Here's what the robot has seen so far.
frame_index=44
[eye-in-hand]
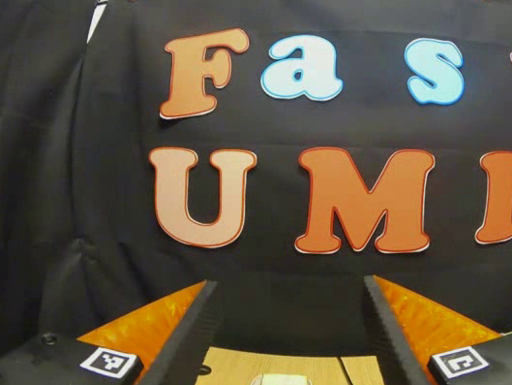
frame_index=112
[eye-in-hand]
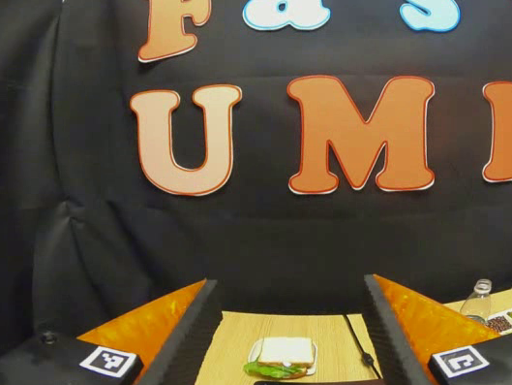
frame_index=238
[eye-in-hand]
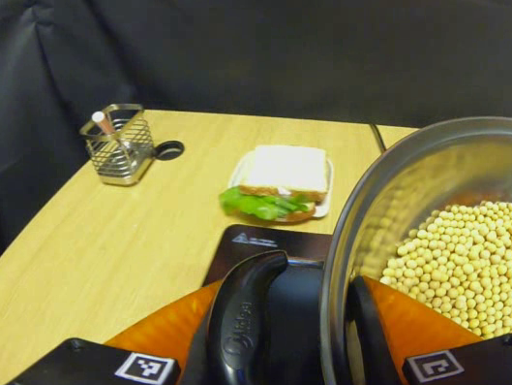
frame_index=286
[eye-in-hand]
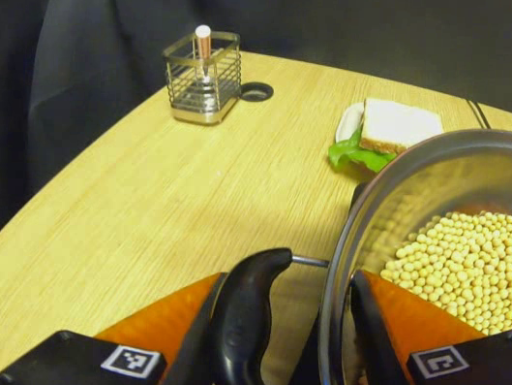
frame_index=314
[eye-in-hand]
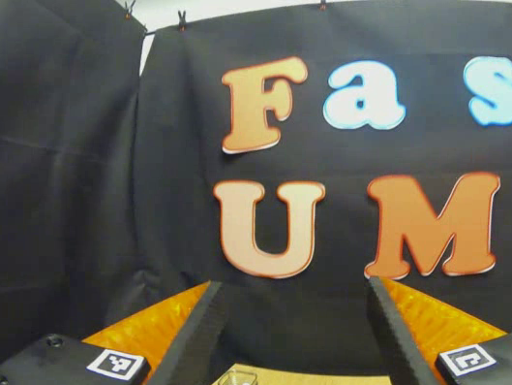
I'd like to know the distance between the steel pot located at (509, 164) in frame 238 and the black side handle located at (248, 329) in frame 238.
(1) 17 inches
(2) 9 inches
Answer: (2)
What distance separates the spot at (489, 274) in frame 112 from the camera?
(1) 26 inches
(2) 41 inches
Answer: (1)
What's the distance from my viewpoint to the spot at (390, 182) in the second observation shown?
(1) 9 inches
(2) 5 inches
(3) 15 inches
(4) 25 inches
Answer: (4)
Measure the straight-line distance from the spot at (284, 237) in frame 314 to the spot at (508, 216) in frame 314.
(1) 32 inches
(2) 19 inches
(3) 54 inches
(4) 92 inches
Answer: (2)
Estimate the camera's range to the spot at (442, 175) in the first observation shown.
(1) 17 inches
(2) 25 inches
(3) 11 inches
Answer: (2)
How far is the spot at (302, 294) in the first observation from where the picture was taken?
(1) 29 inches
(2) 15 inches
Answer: (1)
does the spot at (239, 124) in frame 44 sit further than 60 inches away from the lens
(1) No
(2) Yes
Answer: (1)
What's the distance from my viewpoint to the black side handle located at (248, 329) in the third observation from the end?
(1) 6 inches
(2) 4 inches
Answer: (2)
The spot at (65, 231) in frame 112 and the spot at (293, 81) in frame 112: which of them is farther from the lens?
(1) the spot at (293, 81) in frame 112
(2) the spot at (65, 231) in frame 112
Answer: (2)
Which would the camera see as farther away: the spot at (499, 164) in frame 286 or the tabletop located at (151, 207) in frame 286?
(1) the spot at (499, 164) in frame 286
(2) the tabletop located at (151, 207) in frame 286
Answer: (2)
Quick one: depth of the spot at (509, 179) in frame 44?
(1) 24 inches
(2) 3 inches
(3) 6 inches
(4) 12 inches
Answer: (1)
